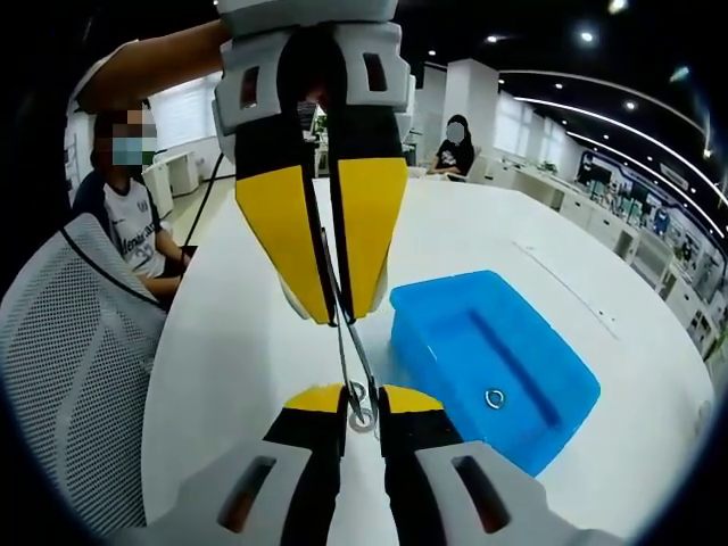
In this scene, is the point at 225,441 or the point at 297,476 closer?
the point at 297,476

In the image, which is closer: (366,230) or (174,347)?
(366,230)

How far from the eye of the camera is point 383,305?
9.79 inches

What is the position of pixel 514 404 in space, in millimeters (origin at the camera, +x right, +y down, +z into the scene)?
(123, 105, 153)

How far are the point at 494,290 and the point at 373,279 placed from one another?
195 millimetres

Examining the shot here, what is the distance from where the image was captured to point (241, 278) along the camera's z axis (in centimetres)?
26.6

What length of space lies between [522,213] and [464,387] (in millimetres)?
661

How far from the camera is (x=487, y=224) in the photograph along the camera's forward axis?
1.553 ft

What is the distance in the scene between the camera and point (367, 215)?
6.4cm

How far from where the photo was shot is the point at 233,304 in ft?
0.751

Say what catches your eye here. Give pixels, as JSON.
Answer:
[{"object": "blue rectangular plastic container", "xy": [555, 430]}, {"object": "small silver washer", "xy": [362, 416]}, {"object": "tweezers", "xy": [340, 362]}]

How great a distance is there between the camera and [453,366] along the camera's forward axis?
0.187m

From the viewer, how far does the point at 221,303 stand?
22.8 cm

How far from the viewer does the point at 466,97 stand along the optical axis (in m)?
2.898

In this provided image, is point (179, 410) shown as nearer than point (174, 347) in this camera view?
Yes

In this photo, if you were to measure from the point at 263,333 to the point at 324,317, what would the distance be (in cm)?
16.4

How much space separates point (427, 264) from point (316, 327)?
17.7 cm

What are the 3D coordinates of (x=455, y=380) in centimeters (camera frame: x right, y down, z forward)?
(7.3, 8.3, 17.6)
